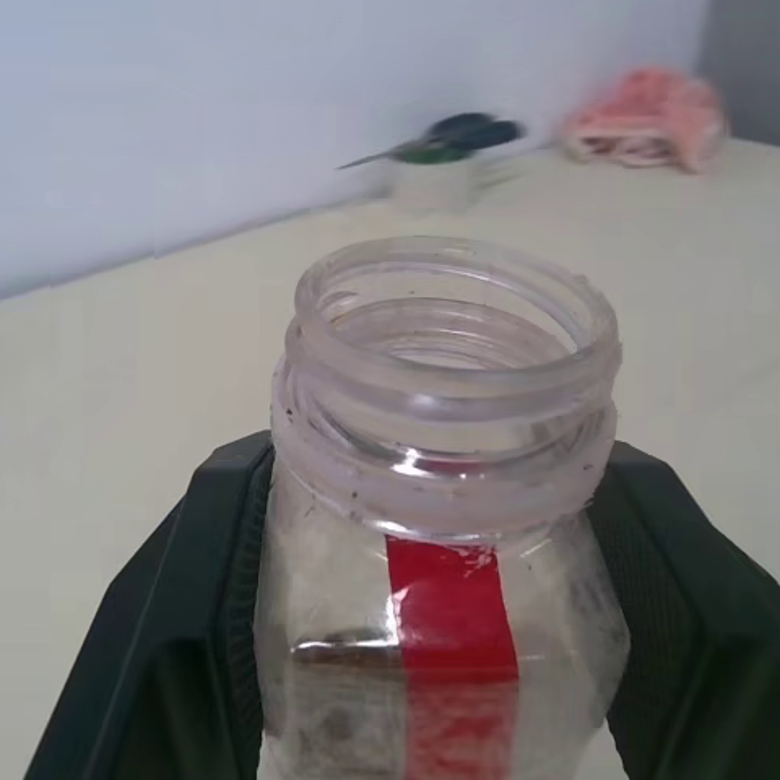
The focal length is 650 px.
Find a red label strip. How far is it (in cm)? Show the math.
Position in the image: (450, 613)
Edges: (403, 662), (513, 653)
Size in pixels = sqrt((513 - 403)^2 + (662 - 653)^2) = 110 px
Physical size: about 1.1 cm
Depth = focal length * physical size / size in pixels = 650 * 1.1 / 110 = 6.5 cm
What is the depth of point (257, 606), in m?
0.069
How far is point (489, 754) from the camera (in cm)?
6.8
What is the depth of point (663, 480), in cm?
7.5
